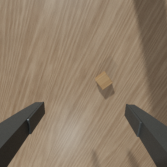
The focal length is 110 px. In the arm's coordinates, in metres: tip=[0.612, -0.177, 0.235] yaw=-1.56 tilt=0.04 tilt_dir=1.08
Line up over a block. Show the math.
Block: at (103, 80)
Where the gripper would land: (88, 77)
Offset right in the picture ≈ 0.034 m
Offset up in the picture ≈ 0.001 m
Picture right, in the arm's axes = (cos(yaw), sin(yaw)) = (cos(-1.56), sin(-1.56)) = (0.011, -1.000)
Picture up, in the arm's axes = (-sin(yaw), cos(yaw)) = (1.000, 0.011)
Move = offset right · picture right + offset up · picture up = 0.034 · (0.011, -1.000) + 0.001 · (1.000, 0.011) = (0.001, -0.034) m
Goal = tip + move = (0.612, -0.177) + (0.001, -0.034) = (0.613, -0.211) m
Length of the move = √(0.001² + (-0.034)²) = 0.034 m
Lined up before moving (within 0.02 m)? 0.034 ≥ 0.02, so no
